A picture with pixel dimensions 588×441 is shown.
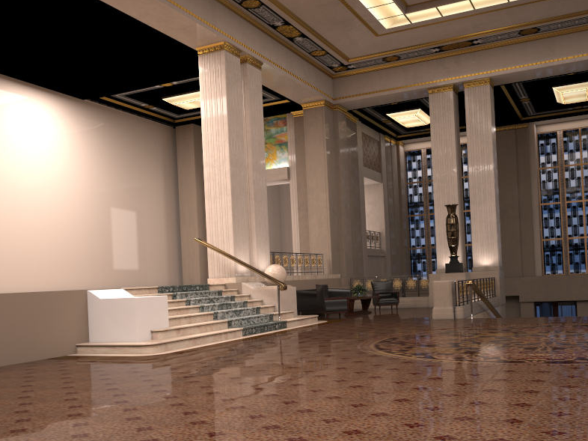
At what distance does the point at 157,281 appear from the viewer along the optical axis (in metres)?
21.2

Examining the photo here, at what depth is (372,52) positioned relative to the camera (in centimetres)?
1922

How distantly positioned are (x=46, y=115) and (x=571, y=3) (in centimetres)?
1352

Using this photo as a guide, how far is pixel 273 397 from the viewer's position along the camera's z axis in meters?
5.33

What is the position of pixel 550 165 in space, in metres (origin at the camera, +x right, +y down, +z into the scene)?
(9.59, -2.01, 24.99)

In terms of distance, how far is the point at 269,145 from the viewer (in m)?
21.9

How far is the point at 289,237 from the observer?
2949 cm

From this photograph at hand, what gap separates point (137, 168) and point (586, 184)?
52.6 feet

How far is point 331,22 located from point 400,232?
11631mm

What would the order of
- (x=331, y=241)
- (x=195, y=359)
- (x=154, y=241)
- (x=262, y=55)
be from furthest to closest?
(x=154, y=241) → (x=331, y=241) → (x=262, y=55) → (x=195, y=359)

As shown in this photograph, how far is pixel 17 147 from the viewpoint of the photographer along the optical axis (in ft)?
54.6

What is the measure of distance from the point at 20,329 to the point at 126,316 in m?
1.52

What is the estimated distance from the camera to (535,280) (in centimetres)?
2399

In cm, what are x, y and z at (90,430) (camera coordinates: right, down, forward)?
(-139, 142, 437)

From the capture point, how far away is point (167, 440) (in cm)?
397

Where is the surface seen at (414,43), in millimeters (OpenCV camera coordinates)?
(3324, -4834, 18678)

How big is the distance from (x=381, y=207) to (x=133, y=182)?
9.40 metres

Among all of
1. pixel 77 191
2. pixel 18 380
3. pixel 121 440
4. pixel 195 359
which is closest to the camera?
pixel 121 440

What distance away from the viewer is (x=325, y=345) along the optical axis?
30.7 feet

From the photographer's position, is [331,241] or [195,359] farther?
[331,241]

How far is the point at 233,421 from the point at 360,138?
19.4m

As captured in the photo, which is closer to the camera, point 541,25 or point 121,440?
point 121,440

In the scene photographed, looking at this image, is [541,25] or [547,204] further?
[547,204]
